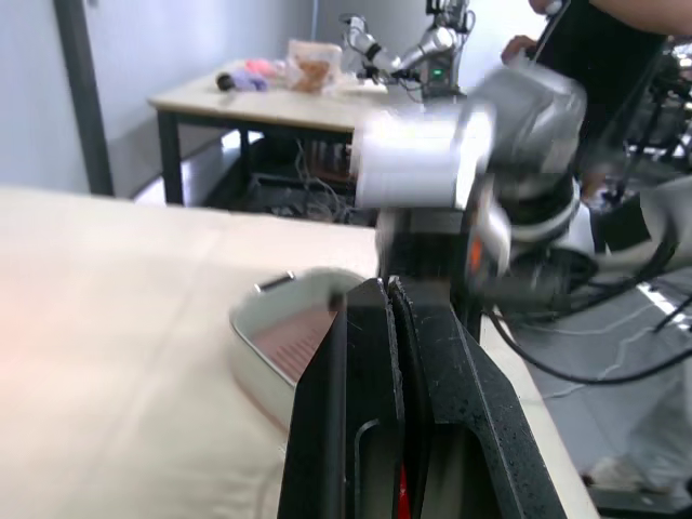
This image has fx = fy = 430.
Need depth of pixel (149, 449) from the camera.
I'd estimate 33.9 centimetres.
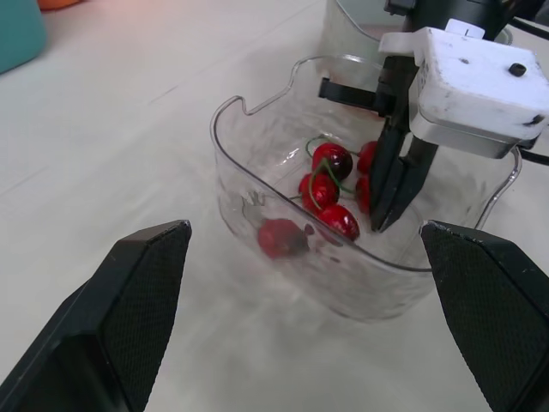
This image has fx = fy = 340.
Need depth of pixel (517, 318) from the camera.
I'd estimate 6.2 centimetres.
